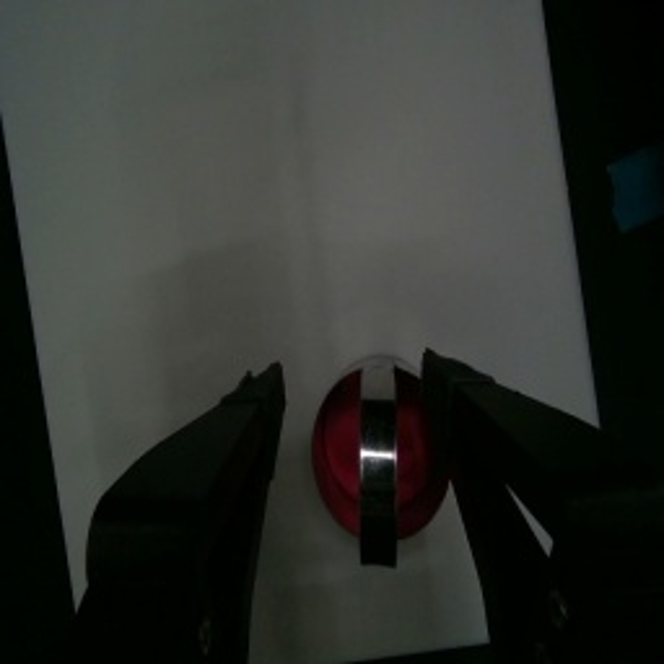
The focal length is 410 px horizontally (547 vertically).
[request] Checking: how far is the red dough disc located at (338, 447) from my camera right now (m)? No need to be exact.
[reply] 0.17 m or so.
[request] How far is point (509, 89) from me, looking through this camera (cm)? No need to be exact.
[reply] I'd say 17 cm.
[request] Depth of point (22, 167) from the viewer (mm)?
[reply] The depth is 193 mm.
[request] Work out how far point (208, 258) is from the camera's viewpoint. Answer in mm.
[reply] 185 mm or so.
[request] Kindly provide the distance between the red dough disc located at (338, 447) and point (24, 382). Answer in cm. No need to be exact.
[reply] That's roughly 15 cm.
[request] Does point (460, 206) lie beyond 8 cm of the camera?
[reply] yep
